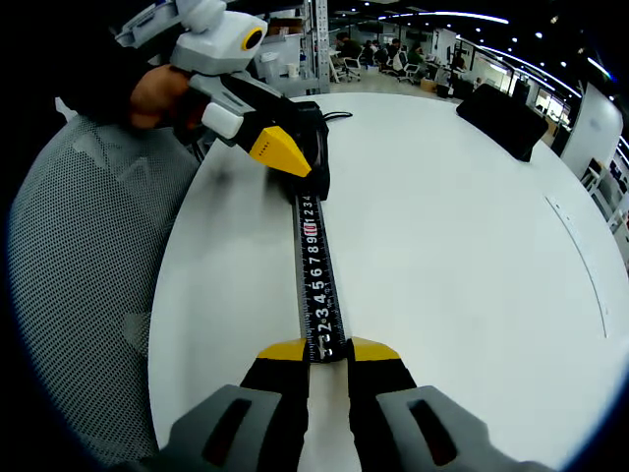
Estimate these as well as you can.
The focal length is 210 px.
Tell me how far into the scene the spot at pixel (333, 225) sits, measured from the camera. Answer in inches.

7.2 in

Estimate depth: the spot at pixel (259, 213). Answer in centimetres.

19.6 cm

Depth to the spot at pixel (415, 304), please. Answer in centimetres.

13.6 cm

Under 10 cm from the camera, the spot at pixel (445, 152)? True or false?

False

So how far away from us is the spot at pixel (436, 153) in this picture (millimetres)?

254 mm

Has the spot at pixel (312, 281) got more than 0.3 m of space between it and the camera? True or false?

False

